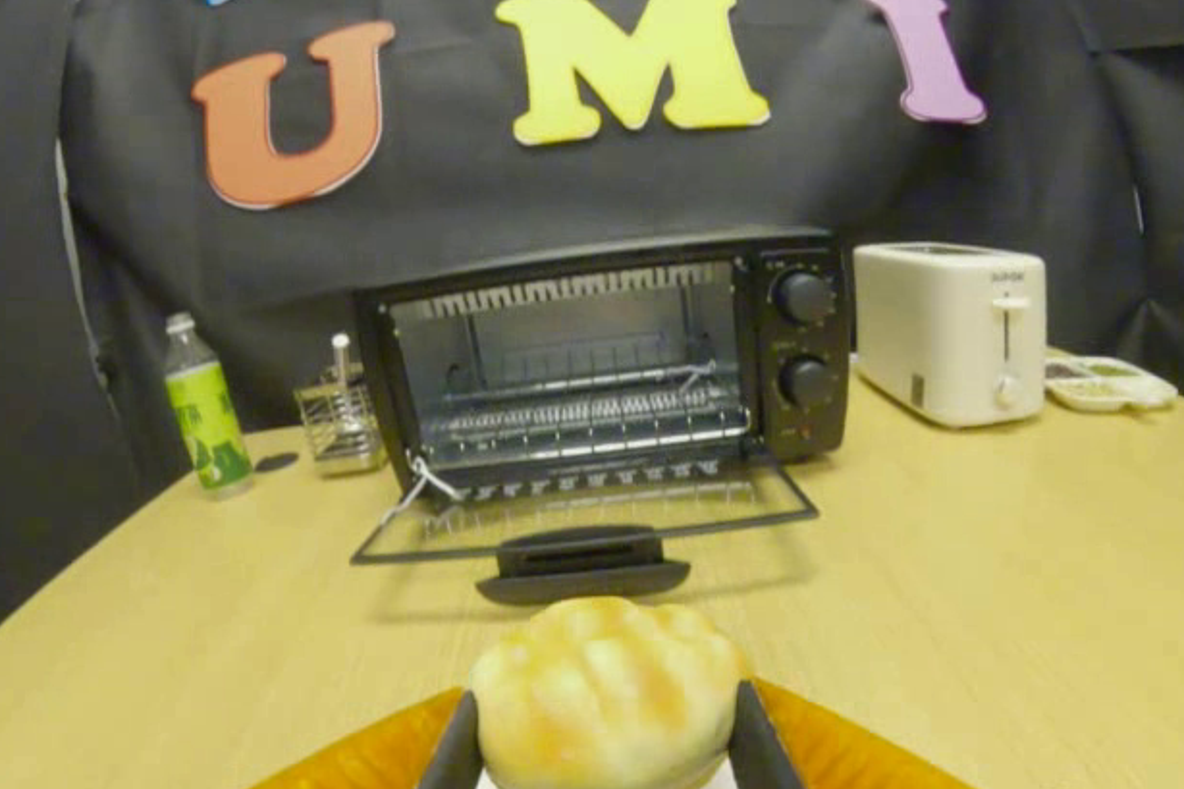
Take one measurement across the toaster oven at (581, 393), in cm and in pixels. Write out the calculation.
True size ≈ 32.7 cm
Edge pixels: (378, 414), (848, 367)
Size in pixels = √((848 - 378)² + (414 - 367)²) = 472 px
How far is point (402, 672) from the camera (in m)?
0.29
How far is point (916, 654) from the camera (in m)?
0.24
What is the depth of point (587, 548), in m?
0.31
